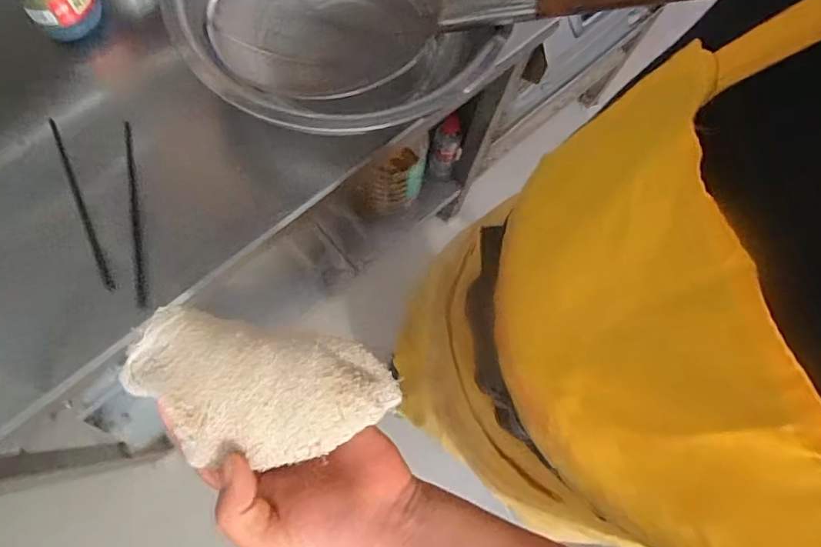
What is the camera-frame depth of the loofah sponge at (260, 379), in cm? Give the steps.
Opposite edges: (127, 354), (395, 411)
Physical size across the line of sight ≈ 15.9 cm
Size in pixels = √((395 − 127)² + (411 − 354)²) = 274 px
Focal length ≈ 510 px
Depth = focal length × physical size / size in pixels = 510 × 15.9 / 274 = 29.6 cm
